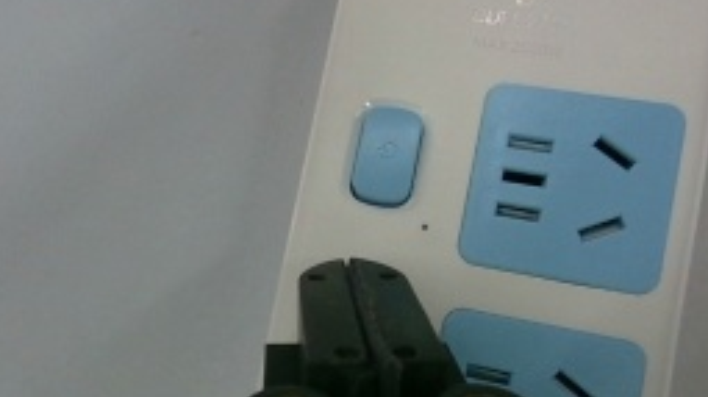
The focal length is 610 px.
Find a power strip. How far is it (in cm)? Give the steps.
Location: (506, 159)
Edges: (307, 164), (691, 225)
Size in the image = √((691 − 307)² + (225 − 164)²) = 389 px
True size ≈ 7.1 cm
Depth = focal length × true size / size in the image = 610 × 7.1 / 389 = 11.1 cm
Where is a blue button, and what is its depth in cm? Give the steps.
Location: (387, 140)
Edges: (378, 203), (395, 110)
Size in the image = √((395 − 378)² + (203 − 110)²) = 95 px
True size ≈ 1.8 cm
Depth = focal length × true size / size in the image = 610 × 1.8 / 95 = 11.6 cm
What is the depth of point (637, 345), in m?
0.11
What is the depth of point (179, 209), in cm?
15.3
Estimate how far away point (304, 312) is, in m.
0.09
